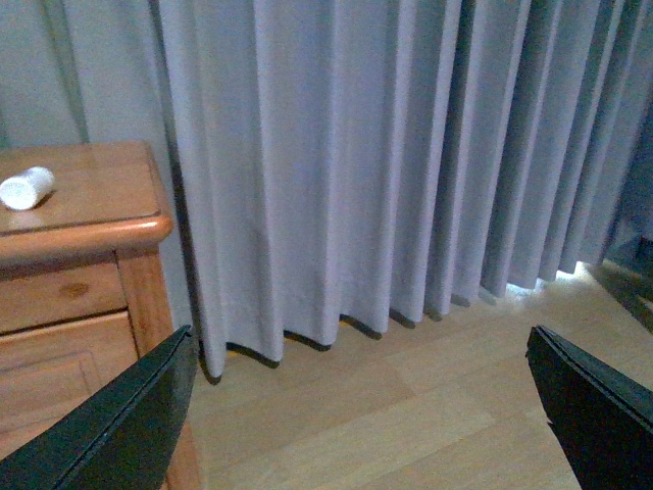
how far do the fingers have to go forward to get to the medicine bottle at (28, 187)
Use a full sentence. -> Along the gripper's pointing direction, the medicine bottle at (28, 187) lies ahead of the fingertips by 27.5 centimeters.
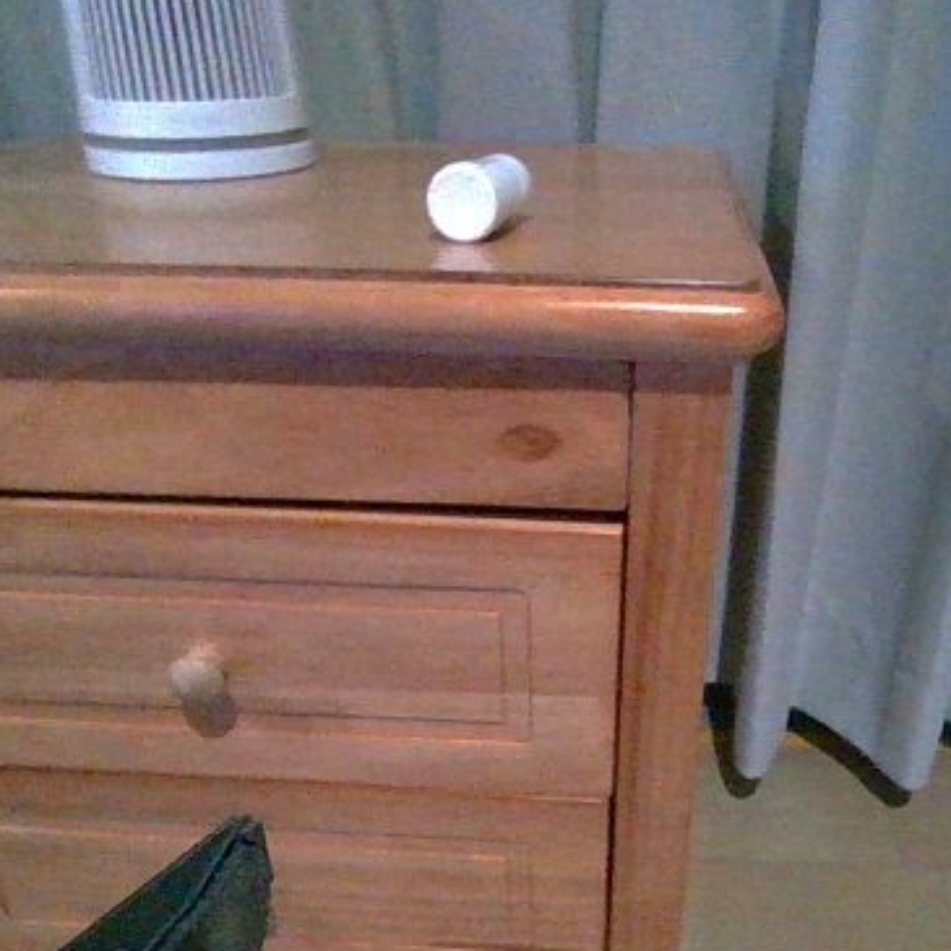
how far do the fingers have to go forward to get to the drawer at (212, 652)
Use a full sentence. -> Along the gripper's pointing direction, the drawer at (212, 652) lies ahead of the fingertips by 32.8 centimeters.
